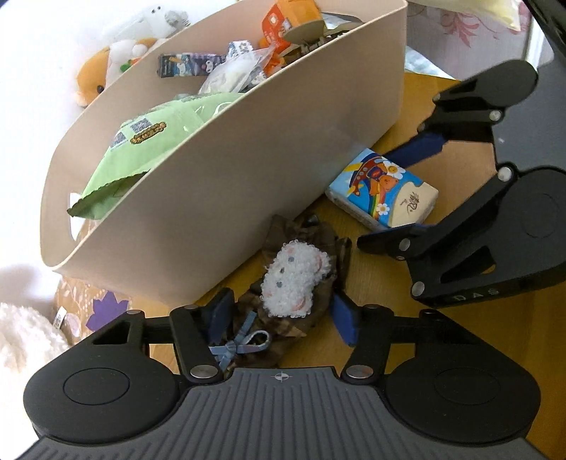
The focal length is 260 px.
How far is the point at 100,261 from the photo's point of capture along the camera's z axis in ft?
0.325

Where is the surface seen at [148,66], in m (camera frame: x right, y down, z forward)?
(-0.127, -0.159, 0.185)

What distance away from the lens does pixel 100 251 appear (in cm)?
9.6

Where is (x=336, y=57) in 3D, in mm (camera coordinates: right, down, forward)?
(26, -90, 108)

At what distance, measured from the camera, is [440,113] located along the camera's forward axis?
0.137 meters

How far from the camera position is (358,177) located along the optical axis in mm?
172

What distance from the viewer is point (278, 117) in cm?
11.3

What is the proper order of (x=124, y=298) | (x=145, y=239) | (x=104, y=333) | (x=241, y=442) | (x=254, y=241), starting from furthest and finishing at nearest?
(x=124, y=298) → (x=254, y=241) → (x=145, y=239) → (x=104, y=333) → (x=241, y=442)

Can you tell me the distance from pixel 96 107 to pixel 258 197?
0.587 feet

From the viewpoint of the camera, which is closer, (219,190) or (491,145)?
(219,190)

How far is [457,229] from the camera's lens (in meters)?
0.098

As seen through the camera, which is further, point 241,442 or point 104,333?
point 104,333

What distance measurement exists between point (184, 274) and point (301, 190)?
3.50 inches

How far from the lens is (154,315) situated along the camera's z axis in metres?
0.197

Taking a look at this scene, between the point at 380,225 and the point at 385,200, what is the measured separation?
1.6cm

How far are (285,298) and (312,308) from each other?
0.054ft

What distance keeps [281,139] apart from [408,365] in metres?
0.110

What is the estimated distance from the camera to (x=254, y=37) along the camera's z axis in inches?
8.73

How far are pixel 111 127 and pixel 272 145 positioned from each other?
0.177 m

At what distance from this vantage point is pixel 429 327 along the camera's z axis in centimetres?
8.4

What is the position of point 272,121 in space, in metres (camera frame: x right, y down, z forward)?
(-0.005, -0.053, 0.113)

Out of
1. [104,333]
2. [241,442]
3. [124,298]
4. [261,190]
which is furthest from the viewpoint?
[124,298]

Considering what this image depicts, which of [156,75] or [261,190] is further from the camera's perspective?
[156,75]
